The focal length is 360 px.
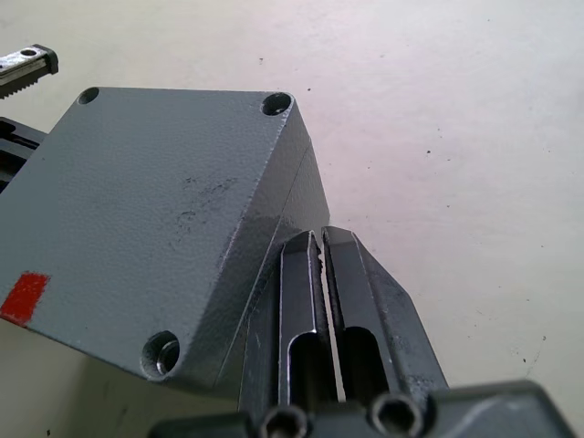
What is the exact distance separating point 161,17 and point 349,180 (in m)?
0.190

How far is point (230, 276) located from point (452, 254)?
0.082m

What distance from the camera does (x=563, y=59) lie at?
15.1cm

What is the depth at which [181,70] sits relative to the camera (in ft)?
0.670

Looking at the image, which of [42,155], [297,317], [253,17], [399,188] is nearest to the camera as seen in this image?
[297,317]

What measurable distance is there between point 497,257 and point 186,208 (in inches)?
3.90

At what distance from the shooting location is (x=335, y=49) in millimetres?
186

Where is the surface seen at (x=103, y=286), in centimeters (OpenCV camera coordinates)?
(-3.9, 1.5, 7.3)

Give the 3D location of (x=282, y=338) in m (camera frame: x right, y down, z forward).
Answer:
(-0.002, 0.022, 0.065)

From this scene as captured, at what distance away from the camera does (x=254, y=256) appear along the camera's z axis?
0.079m

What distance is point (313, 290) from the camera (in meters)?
0.075

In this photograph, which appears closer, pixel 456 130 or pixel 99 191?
pixel 99 191

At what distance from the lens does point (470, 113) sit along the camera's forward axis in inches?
5.78

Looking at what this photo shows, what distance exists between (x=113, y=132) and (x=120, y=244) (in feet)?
0.115

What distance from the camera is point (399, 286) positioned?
7.1 cm

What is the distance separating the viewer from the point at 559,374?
0.097 metres

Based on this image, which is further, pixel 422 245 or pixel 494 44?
pixel 494 44

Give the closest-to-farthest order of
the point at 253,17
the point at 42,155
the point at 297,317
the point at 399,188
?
1. the point at 297,317
2. the point at 42,155
3. the point at 399,188
4. the point at 253,17

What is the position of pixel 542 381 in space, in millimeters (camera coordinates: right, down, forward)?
(69, 46, 97)

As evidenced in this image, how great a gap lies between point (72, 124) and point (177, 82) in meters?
0.109

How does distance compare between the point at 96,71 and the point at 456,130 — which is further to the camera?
the point at 96,71

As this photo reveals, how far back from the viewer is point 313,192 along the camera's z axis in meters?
0.106

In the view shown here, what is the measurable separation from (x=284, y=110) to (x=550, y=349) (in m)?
0.101
